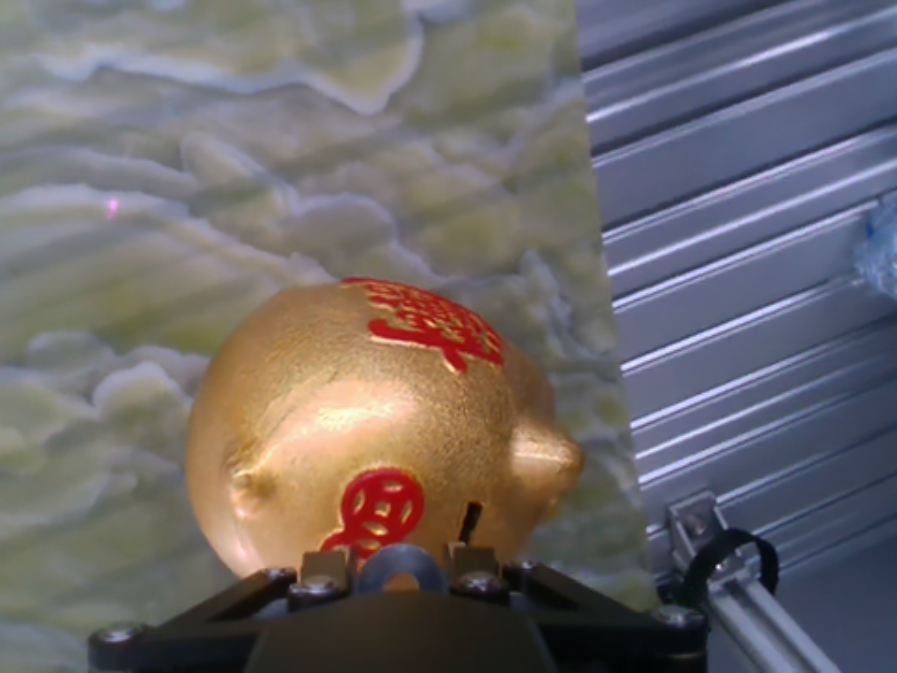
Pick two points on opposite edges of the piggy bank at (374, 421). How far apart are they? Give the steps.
Actual size ≈ 14.1 cm
Opposite edges: (189, 433), (553, 410)
Size in the image = √((553 − 189)² + (433 − 410)²) = 365 px
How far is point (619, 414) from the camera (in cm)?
45.8
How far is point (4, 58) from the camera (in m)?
0.303
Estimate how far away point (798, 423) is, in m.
0.502
